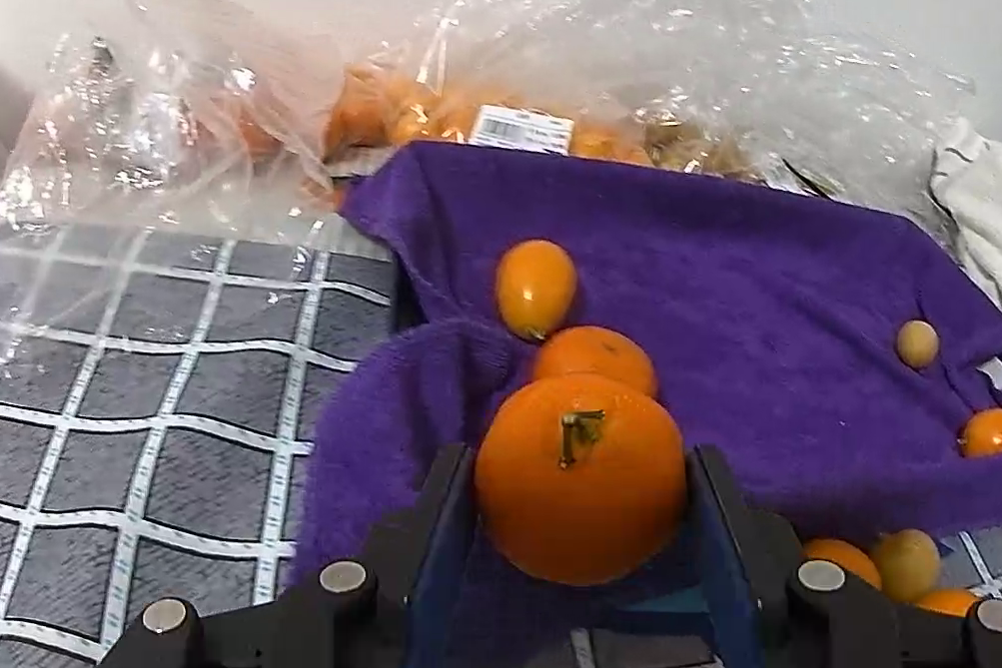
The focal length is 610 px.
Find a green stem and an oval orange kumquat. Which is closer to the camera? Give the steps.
Green stem: pixel (569, 434), depth ≈ 10.4 cm
Oval orange kumquat: pixel (535, 288), depth ≈ 23.0 cm
Compare the depths: 10.4 < 23.0
Closer: green stem
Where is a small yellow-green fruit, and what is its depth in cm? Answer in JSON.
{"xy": [917, 342], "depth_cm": 28.3}
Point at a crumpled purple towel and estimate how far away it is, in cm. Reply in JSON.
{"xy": [770, 291], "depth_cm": 31.5}
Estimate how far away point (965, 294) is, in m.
0.326
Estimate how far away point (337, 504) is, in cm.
14.0
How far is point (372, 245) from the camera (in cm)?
27.2
